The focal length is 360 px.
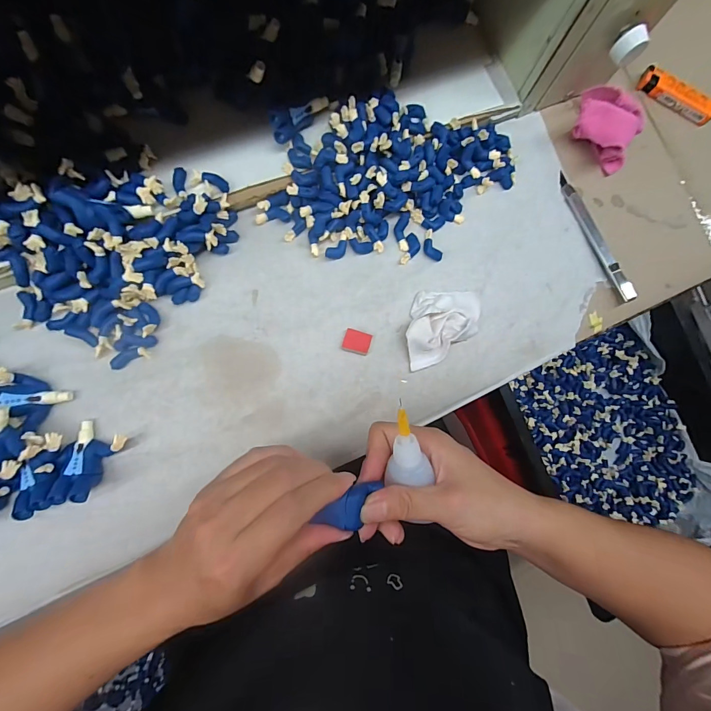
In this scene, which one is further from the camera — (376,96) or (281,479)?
(376,96)

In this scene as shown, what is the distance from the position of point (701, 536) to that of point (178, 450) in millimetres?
673

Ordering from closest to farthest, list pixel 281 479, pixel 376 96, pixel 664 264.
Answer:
pixel 281 479, pixel 376 96, pixel 664 264

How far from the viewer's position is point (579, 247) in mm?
329

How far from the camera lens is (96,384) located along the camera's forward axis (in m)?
0.29

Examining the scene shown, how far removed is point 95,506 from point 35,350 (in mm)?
129

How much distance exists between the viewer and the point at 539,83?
0.31 m

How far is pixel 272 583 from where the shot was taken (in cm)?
19.7

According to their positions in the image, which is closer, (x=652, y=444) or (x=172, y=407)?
(x=172, y=407)

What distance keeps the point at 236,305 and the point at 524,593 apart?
2.191ft

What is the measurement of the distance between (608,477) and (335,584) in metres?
0.49

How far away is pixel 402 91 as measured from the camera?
0.31 m

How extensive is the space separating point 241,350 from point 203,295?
5.6cm

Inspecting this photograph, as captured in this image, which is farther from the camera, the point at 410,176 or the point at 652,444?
the point at 652,444

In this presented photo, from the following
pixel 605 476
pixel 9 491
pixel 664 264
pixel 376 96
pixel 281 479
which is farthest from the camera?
pixel 605 476

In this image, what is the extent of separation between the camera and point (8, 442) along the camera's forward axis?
0.26 metres

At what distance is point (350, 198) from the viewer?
0.30 m

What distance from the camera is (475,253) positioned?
1.065ft

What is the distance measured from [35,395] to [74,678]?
18.2cm

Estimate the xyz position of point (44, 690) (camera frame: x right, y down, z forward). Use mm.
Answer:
(-165, 179, 197)

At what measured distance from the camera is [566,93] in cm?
34.1

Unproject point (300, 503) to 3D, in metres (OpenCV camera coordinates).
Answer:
(-0.027, 0.074, 0.179)

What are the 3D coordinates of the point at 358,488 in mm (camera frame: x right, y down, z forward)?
(2, 76, 203)
